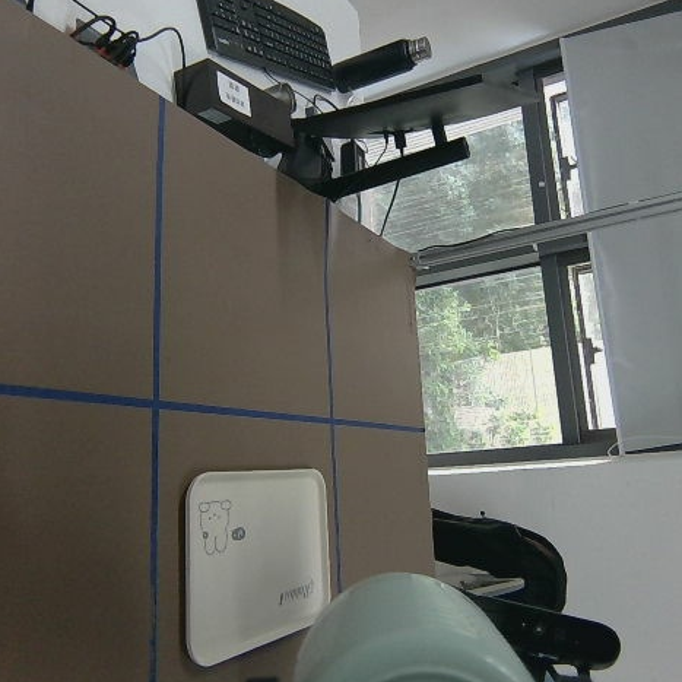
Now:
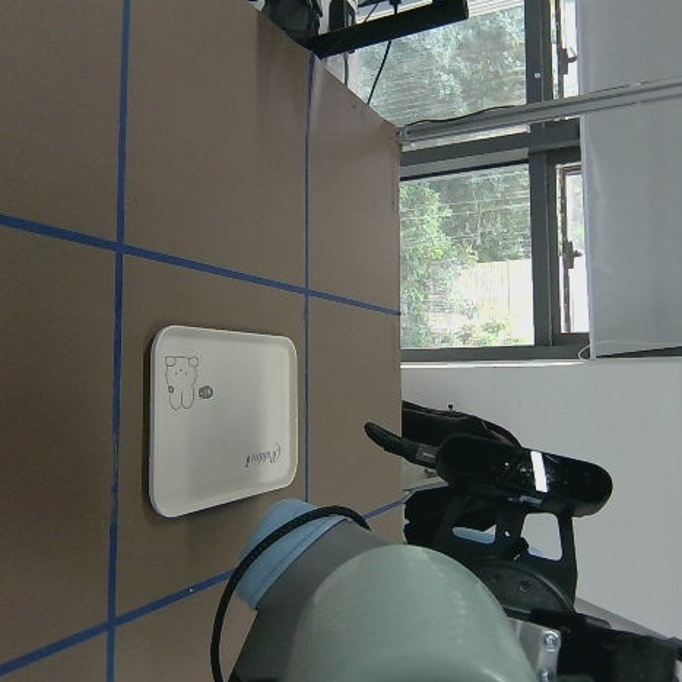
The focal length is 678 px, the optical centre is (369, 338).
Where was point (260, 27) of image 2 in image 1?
[279, 184]
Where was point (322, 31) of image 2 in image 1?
[334, 175]
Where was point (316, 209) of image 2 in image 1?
[337, 341]
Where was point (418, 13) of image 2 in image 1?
[422, 156]
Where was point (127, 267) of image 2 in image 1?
[162, 422]
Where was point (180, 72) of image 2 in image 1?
[207, 235]
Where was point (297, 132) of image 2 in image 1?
[316, 272]
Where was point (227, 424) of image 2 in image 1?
[259, 563]
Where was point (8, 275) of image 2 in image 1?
[55, 444]
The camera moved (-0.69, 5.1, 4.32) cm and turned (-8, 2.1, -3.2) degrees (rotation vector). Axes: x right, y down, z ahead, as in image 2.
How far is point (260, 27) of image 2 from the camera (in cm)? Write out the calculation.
In image 1: (279, 184)
Lens distortion: small
Without the rotation = (279, 184) rotated by (8, -2.1, 3.2) degrees = (261, 74)
Shift in y = 74 − 27 = 47 px
Pixels from centre = 74 − 338 = -264 px
Depth = (focal length × move down − pixels from centre × move ahead) ÷ shift = (678 × 5.1 − (-264) × 4.32) ÷ 47 = (3457.8 − (-1140.48)) ÷ 47 = 4598.28 ÷ 47 = 97.8 cm
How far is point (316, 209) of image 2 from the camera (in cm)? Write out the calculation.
In image 1: (337, 341)
Lens distortion: small
Without the rotation = (337, 341) rotated by (8, -2.1, 3.2) degrees = (314, 243)
Shift in y = 243 − 209 = 34 px
Pixels from centre = 243 − 338 = -95 px
Depth = (focal length × move down − pixels from centre × move ahead) ÷ shift = (678 × 5.1 − (-95) × 4.32) ÷ 34 = (3457.8 − (-410.4)) ÷ 34 = 3868.2 ÷ 34 = 113.8 cm
